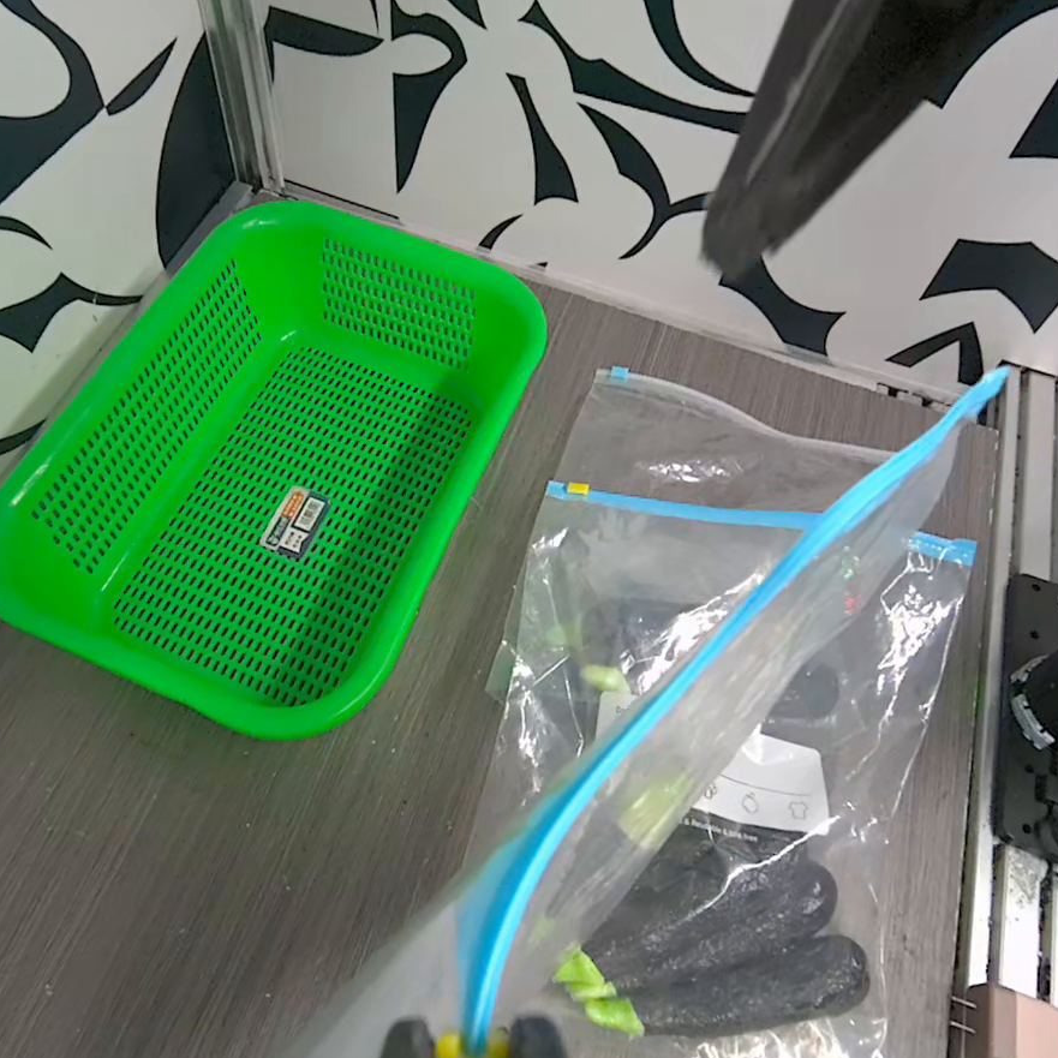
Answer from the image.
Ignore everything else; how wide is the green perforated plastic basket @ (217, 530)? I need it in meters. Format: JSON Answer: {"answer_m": 0.255}
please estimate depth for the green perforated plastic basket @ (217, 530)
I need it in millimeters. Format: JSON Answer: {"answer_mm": 581}
